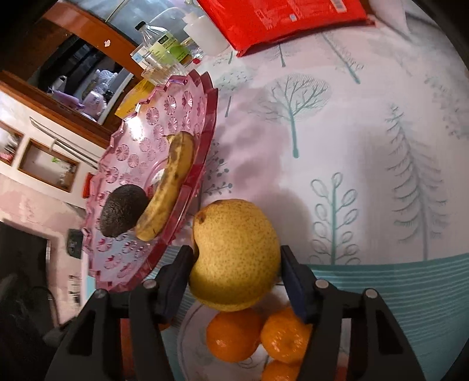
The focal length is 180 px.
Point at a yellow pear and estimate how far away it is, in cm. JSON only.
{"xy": [236, 268], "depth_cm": 8.9}
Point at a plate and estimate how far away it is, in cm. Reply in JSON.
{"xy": [184, 103], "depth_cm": 19.6}
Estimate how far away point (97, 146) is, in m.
1.068
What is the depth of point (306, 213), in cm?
13.0
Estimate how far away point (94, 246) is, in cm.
19.0
